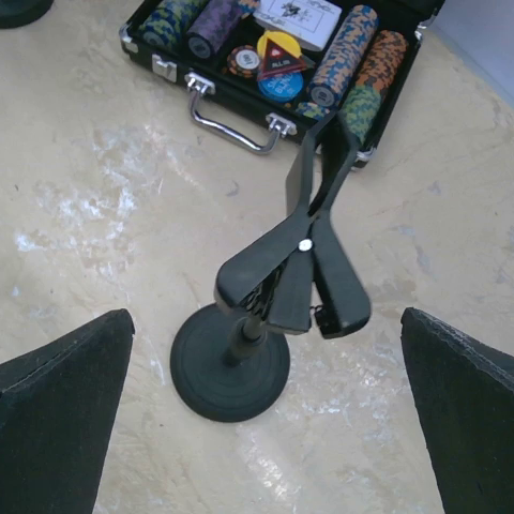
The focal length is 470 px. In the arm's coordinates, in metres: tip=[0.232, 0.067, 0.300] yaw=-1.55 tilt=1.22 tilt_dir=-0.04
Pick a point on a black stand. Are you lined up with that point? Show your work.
Black stand: at (231, 391)
Spot straight below the gripper: (213, 419)
Offset right in the image ≈ 0.015 m
Offset up in the image ≈ 0.025 m
Image right, in the arm's axes = (cos(yaw), sin(yaw)) = (cos(-1.55), sin(-1.55)) = (0.021, -1.000)
Image up, in the arm's axes = (-sin(yaw), cos(yaw)) = (1.000, 0.021)
Move = offset right × image right + offset up × image up = 0.015 × (0.021, -1.000) + 0.025 × (1.000, 0.021) = (0.025, -0.014) m
New position = tip + move = (0.232, 0.067) + (0.025, -0.014) = (0.257, 0.053) m
Distance to move = √(0.025² + (-0.014)²) = 0.029 m
Lined up (within 0.02 m)? 0.029 ≥ 0.02, so no
